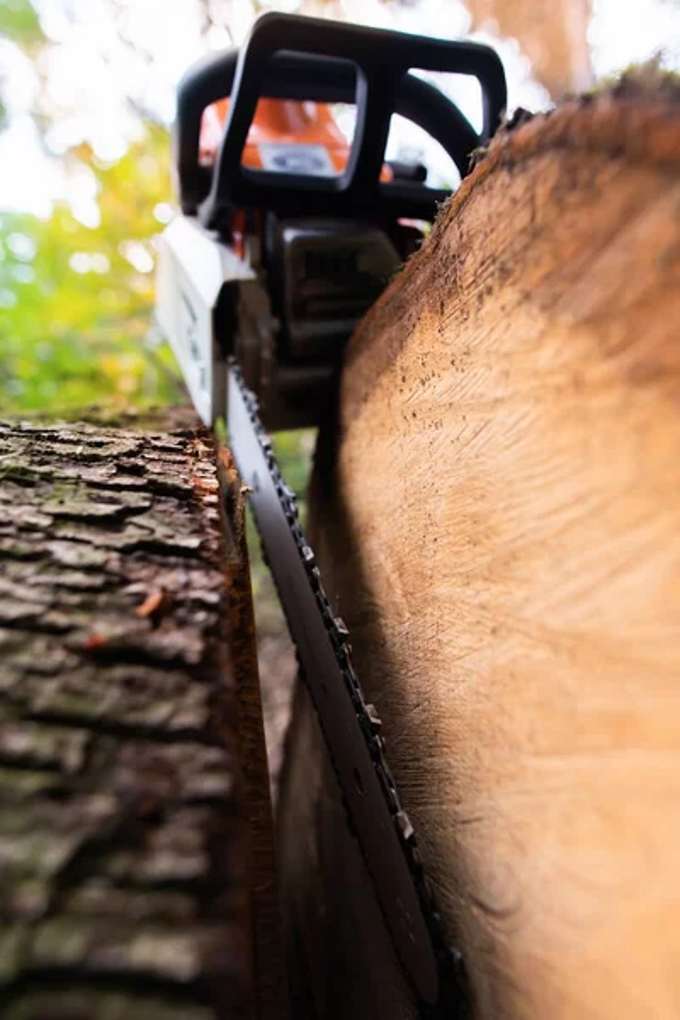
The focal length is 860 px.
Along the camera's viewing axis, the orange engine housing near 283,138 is 72.2 cm out.
